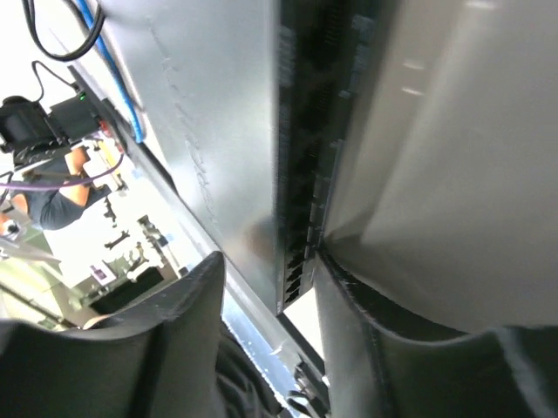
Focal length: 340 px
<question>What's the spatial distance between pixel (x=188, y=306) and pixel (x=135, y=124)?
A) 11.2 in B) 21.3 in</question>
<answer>A) 11.2 in</answer>
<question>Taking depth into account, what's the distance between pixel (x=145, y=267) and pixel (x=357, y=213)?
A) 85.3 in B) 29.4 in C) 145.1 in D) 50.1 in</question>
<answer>C) 145.1 in</answer>
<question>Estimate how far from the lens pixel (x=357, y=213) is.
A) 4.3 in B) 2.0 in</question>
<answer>A) 4.3 in</answer>
